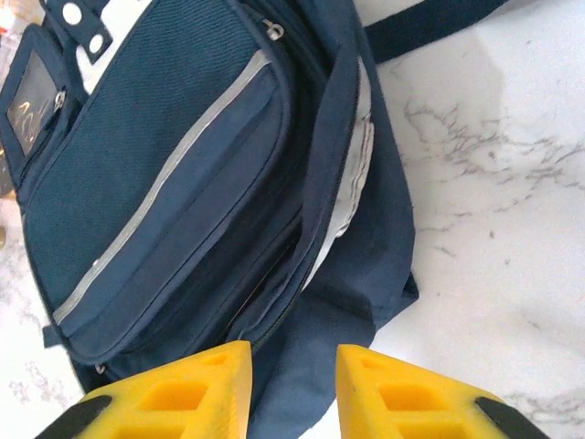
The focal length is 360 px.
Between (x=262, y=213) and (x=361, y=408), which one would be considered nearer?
(x=361, y=408)

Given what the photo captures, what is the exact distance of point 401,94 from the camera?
8.45 inches

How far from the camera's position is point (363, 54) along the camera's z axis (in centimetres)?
16.1

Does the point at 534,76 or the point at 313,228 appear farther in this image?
the point at 534,76

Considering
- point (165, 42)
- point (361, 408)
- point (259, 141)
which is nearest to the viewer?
point (361, 408)

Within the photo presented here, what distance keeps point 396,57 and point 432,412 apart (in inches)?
8.30

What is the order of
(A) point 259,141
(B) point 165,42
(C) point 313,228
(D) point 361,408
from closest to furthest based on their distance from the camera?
(D) point 361,408, (C) point 313,228, (A) point 259,141, (B) point 165,42

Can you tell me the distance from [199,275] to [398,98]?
0.513 ft

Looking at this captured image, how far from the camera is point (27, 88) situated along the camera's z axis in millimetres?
370

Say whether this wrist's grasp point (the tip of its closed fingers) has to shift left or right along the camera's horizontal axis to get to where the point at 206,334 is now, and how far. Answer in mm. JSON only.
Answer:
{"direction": "left", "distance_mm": 48}

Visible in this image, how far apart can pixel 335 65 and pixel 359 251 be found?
0.087 meters

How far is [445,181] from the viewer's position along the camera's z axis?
0.645ft

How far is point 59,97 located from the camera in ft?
1.069

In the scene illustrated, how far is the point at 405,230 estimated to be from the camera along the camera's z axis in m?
0.176

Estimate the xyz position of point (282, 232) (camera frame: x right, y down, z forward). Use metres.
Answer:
(-0.005, 0.005, 0.177)

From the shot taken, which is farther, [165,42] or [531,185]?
[165,42]

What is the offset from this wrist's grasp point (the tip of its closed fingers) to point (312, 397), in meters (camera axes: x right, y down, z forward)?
(0.009, 0.048, 0.079)

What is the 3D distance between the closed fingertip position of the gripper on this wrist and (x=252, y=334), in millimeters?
65

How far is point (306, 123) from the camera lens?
17.6cm

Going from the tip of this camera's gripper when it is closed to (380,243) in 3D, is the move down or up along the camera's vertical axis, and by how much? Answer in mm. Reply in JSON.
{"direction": "up", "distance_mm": 26}

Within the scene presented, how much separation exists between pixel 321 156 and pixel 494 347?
128mm

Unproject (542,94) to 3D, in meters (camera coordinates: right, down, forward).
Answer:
(0.123, -0.063, 0.175)

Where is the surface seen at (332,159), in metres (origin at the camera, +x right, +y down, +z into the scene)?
(0.016, -0.025, 0.146)

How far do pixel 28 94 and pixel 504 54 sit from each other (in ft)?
1.399

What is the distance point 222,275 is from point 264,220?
39 millimetres

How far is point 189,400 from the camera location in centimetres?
7.2

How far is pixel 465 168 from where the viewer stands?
19.1 cm
